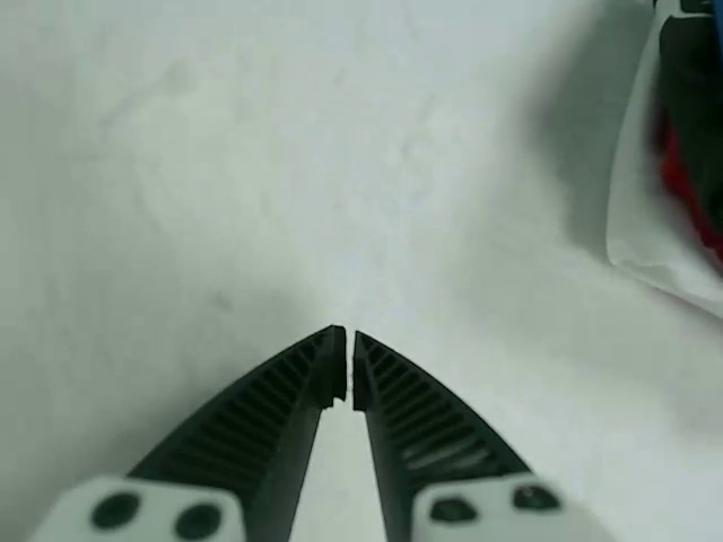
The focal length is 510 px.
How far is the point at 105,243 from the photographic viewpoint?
0.146 metres

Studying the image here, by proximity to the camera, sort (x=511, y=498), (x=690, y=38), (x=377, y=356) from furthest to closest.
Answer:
(x=690, y=38) → (x=377, y=356) → (x=511, y=498)

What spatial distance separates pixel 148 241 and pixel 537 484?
12.2 centimetres

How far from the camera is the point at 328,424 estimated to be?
14.7 centimetres

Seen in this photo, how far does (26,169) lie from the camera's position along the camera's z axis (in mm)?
146

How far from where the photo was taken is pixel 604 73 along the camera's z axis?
0.206 metres

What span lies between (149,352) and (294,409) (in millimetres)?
61

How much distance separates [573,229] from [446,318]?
0.197 feet

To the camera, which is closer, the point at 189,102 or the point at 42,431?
the point at 42,431

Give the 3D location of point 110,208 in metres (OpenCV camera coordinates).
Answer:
(-0.077, -0.018, 0.149)

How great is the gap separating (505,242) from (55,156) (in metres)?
0.143

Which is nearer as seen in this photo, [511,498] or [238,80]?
[511,498]

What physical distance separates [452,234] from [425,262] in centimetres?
1.4

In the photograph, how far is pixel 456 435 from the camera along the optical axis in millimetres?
92

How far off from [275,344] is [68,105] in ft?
0.313

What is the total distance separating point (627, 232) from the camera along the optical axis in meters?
0.166

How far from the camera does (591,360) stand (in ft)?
0.562

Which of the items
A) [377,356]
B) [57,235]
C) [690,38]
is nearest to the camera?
[377,356]

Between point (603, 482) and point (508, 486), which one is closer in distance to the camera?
point (508, 486)

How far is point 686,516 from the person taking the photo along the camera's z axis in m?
0.165

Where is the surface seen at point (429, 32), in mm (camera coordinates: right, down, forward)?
(21, -90, 192)

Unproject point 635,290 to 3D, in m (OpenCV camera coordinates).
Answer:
(0.093, 0.007, 0.182)

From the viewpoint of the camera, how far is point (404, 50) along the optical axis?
0.613ft
